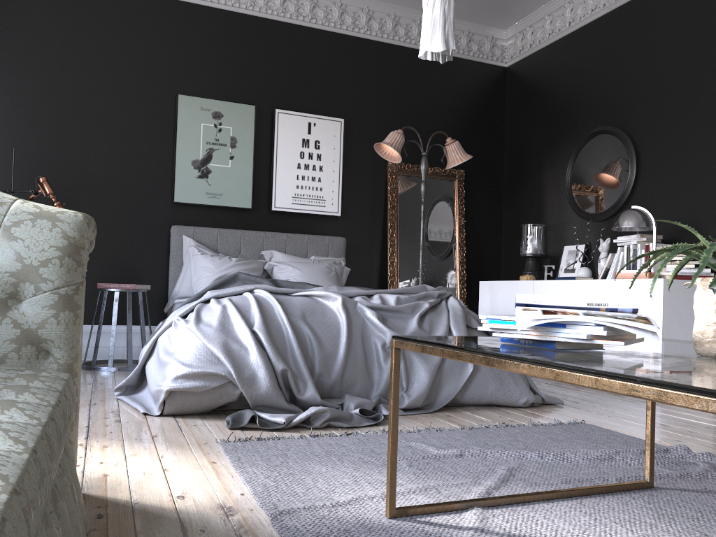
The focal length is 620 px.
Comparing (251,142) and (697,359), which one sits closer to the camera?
(697,359)

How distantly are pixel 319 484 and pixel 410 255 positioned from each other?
15.9ft

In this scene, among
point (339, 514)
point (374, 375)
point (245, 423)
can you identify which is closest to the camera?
point (339, 514)

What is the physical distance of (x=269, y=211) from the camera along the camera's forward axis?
21.0 ft

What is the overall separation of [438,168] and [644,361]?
19.7 ft

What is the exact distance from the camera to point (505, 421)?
11.5ft

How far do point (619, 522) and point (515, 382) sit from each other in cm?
206

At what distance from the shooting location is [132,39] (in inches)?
233

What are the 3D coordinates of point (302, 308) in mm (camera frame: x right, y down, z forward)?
(-339, 165, 3784)

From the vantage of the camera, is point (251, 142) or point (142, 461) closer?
point (142, 461)

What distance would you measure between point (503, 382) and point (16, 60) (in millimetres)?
5030

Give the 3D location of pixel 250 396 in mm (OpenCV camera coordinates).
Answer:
(-567, 612, 3272)

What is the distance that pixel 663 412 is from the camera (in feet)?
13.0

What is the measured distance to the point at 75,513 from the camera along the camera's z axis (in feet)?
4.88

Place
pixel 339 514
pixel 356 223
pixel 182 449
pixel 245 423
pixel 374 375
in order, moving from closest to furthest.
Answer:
pixel 339 514, pixel 182 449, pixel 245 423, pixel 374 375, pixel 356 223

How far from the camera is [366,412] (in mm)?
3351

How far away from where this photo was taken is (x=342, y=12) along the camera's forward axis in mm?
6700

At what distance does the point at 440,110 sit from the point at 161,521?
6191 mm

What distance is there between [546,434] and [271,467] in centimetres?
151

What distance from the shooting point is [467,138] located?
7.34 meters

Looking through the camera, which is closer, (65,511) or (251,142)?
(65,511)

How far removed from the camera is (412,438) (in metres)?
3.00

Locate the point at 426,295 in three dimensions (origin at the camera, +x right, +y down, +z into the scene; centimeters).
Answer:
(47, 10, 423)
